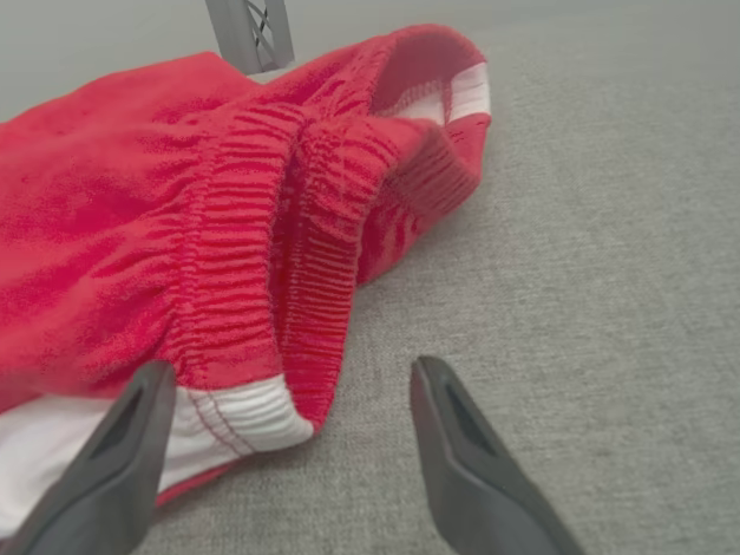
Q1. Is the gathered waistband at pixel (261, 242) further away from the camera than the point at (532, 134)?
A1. nope

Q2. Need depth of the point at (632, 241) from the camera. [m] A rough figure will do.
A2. 0.16

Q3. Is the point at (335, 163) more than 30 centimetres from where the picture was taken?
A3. nope

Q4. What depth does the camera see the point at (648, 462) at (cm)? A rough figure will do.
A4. 12

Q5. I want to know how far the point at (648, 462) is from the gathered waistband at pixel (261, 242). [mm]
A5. 86

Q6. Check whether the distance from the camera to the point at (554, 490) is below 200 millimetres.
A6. yep

